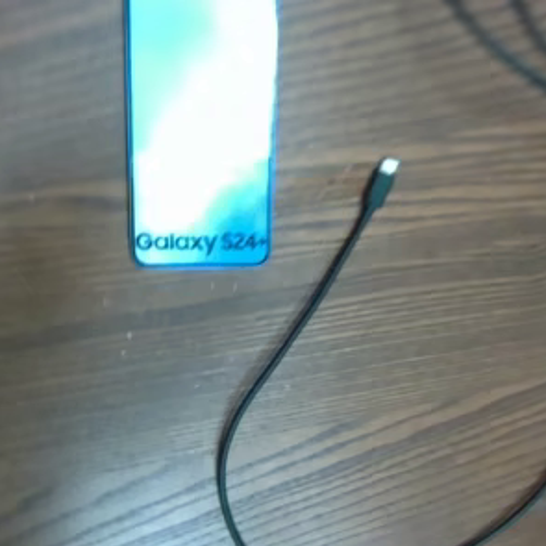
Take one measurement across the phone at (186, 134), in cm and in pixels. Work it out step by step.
Physical size ≈ 7.5 cm
Opposite edges: (128, 134), (273, 134)
Size in pixels = 273 − 128 = 145 px
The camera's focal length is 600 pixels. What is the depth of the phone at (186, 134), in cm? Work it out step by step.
Depth = focal length × physical size ÷ size in pixels = 600 × 7.5 ÷ 145 = 31.0 cm
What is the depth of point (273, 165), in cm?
32.8
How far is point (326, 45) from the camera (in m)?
0.32
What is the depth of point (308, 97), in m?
0.32
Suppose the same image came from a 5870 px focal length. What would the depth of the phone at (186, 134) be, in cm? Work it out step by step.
Depth = focal length × physical size ÷ size in pixels = 5870 × 7.5 ÷ 145 = 303.6 cm
